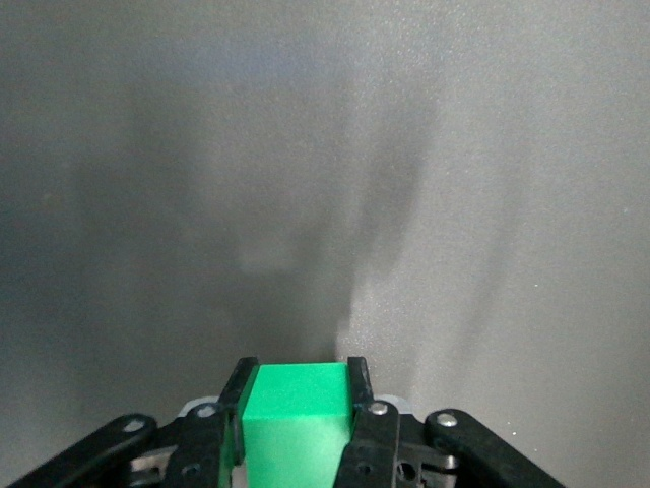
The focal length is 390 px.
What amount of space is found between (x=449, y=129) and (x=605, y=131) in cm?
6.7

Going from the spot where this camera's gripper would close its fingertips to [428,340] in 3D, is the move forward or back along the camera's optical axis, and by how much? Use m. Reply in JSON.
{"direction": "forward", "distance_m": 0.022}

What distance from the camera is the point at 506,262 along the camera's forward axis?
178 mm

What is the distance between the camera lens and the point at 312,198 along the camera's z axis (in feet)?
0.55

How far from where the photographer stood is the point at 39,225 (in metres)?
0.17

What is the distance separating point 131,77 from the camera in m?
0.15

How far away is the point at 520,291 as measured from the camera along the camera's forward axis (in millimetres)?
182

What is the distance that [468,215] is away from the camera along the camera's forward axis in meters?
0.17

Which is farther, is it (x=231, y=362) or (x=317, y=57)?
(x=231, y=362)

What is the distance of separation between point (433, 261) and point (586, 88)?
94mm

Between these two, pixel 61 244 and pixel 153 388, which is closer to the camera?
pixel 61 244

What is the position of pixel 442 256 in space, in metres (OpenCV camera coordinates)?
(0.051, 0.004, 0.176)

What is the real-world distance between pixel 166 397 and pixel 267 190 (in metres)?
0.11

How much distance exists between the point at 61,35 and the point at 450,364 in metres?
0.21

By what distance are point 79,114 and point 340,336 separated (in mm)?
143

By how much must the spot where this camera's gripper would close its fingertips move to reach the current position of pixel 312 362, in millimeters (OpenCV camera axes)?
(3, -8, 23)

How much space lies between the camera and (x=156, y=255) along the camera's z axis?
0.17 metres

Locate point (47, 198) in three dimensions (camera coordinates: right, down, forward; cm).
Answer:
(-11.7, -2.1, 16.2)

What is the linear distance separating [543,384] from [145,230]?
0.20 metres

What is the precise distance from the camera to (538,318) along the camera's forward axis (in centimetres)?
18.6

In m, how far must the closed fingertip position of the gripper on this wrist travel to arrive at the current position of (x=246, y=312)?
0.04

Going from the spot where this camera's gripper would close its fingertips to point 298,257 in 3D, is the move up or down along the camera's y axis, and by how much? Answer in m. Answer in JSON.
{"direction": "up", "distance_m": 0.058}

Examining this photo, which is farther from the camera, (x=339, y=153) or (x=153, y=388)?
(x=153, y=388)

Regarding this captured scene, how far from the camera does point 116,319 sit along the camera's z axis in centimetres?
17.8

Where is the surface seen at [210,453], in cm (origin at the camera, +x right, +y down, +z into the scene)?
(-2.7, 4.8, 9.1)
